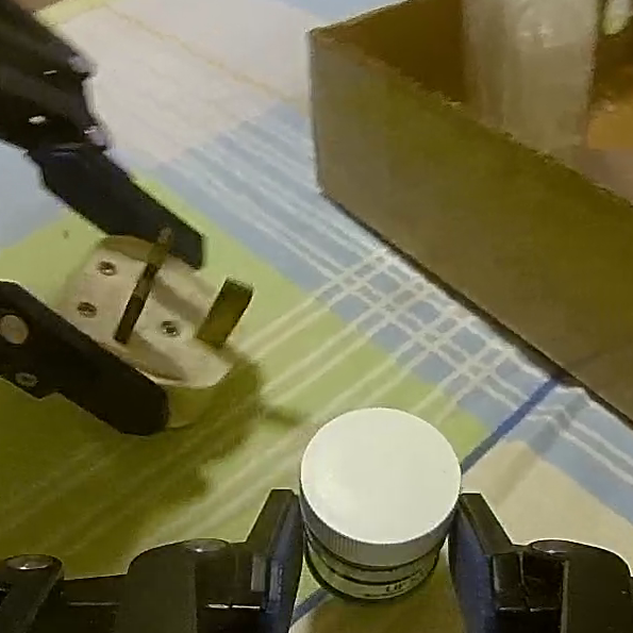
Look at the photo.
> How much jaw opening does the white-capped jar at column 380, row 476 require? Reply in plain English.
I'd say 25 mm.
> The white-capped jar at column 380, row 476 is how far from the camera? Reply in plain English.
It's 130 mm away.
